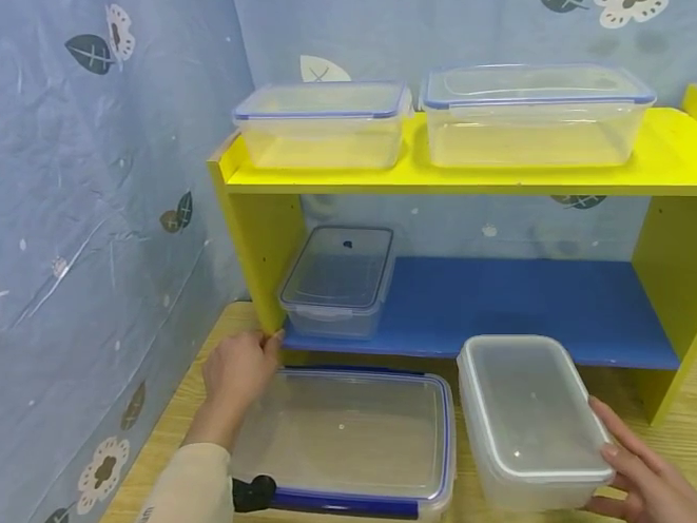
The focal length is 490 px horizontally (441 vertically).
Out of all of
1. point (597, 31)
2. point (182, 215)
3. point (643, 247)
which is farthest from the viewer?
point (182, 215)

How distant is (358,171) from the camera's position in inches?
18.93

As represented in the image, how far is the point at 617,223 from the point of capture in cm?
68.4

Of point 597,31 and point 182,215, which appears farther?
point 182,215

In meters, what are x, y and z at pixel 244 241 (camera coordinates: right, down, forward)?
(-0.115, -0.025, 0.550)

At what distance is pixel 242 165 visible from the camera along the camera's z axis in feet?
1.69

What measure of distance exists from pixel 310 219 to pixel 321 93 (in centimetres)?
22.6

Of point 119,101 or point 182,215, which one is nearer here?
point 119,101

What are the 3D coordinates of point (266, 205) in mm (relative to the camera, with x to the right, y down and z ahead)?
(-100, -76, 605)

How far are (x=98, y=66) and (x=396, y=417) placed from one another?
546 millimetres

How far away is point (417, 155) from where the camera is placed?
497 millimetres

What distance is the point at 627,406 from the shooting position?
0.68 metres

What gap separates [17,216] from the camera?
42.2 centimetres

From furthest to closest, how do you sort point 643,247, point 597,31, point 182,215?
point 182,215 > point 643,247 > point 597,31

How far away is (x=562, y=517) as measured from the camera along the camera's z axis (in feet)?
1.90

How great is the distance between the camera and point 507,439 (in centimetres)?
46.9

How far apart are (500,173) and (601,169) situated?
9.0cm

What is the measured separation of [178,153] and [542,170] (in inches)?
20.21

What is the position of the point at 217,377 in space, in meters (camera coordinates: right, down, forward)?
(-0.148, 0.145, 0.583)

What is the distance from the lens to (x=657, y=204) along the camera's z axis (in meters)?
0.60

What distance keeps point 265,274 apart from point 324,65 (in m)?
0.29

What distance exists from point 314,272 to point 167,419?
1.103ft

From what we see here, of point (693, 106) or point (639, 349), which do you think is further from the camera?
point (639, 349)
